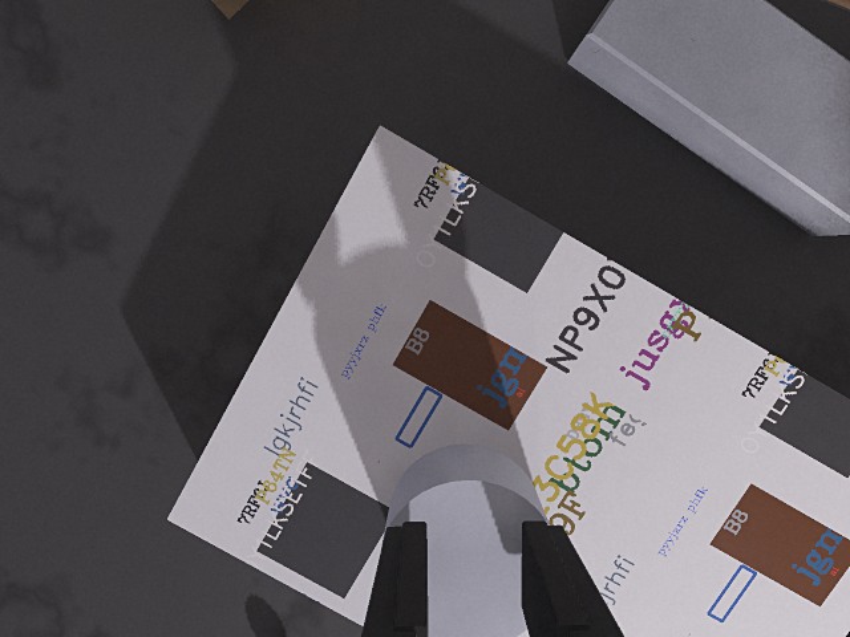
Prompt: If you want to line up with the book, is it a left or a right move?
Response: Right

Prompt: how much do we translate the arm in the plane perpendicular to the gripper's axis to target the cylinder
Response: Left by 0.1 centimetres / up by 0.4 centimetres

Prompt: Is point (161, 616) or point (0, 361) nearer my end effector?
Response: Point (161, 616)

